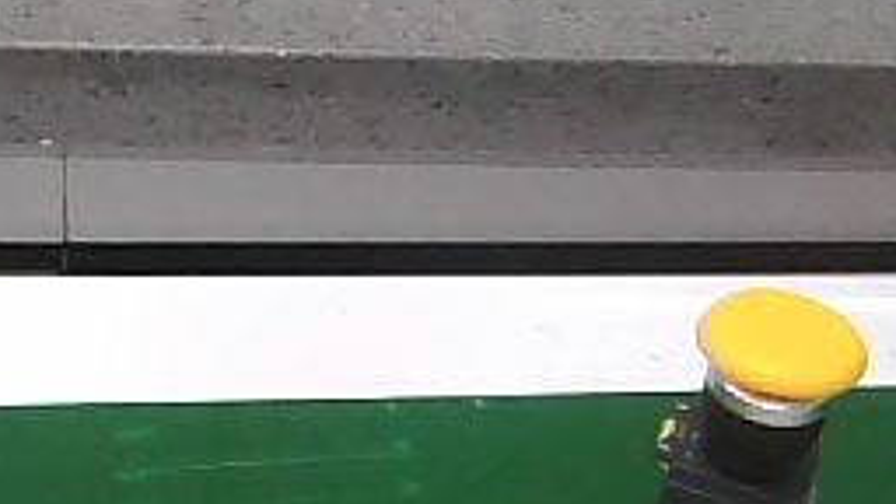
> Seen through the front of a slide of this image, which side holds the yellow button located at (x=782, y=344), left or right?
Right.
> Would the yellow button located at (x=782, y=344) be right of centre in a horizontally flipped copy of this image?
No.
